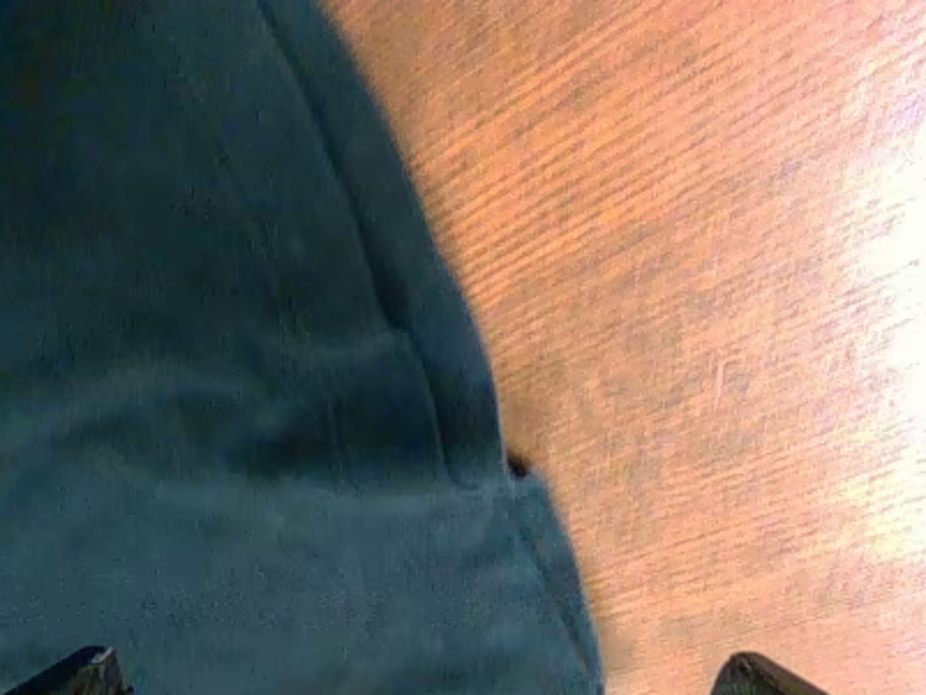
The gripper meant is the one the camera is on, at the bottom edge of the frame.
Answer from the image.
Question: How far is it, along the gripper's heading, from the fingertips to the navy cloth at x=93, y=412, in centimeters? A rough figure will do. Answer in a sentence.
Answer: The forward distance from the fingertips along the approach axis to the navy cloth at x=93, y=412 is 9 cm.

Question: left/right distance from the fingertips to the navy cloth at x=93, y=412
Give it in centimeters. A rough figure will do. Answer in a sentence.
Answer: Measured left/right from the fingertips, the navy cloth at x=93, y=412 sits 8 cm to the left.

